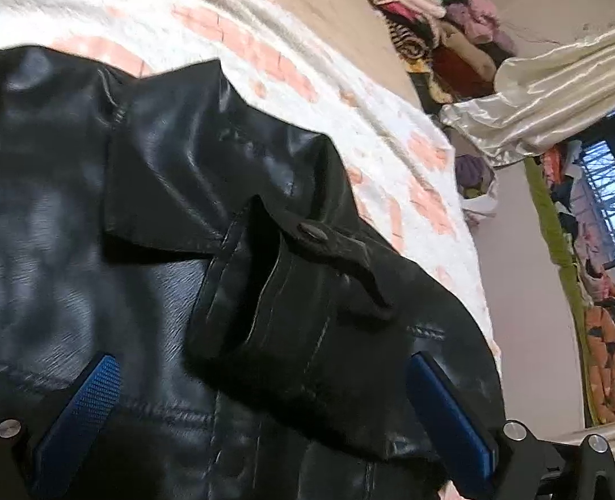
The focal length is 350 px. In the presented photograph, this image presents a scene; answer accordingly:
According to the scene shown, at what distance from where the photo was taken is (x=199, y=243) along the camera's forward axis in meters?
0.160

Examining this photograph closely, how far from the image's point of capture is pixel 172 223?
0.501 ft

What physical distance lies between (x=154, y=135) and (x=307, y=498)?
0.704 feet

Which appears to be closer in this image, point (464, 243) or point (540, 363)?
point (464, 243)

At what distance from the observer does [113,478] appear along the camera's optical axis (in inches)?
4.02

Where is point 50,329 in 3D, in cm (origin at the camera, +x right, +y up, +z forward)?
(-9.8, -3.1, 10.6)

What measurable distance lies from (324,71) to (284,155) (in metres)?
0.222

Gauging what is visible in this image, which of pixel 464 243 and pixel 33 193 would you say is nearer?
pixel 33 193

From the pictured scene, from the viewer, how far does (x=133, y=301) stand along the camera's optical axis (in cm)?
13.7

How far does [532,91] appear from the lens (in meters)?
1.462

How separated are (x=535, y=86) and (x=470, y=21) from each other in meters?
0.561

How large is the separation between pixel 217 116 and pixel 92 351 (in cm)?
16.1

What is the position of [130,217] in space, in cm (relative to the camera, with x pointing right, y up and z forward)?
(-7.7, 1.5, 13.8)

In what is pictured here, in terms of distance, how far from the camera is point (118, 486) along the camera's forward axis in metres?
0.102

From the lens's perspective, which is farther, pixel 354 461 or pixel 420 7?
pixel 420 7

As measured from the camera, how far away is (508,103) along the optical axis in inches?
59.48

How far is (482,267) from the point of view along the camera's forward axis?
5.693 feet

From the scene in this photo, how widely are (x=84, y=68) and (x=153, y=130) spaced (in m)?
0.059

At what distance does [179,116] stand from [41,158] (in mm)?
78

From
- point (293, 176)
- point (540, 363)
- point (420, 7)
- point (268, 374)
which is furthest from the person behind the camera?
point (540, 363)

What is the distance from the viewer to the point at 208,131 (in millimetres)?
188

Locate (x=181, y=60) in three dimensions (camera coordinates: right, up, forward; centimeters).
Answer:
(-9.5, 15.3, 23.6)

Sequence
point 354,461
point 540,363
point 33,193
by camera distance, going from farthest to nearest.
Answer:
1. point 540,363
2. point 354,461
3. point 33,193
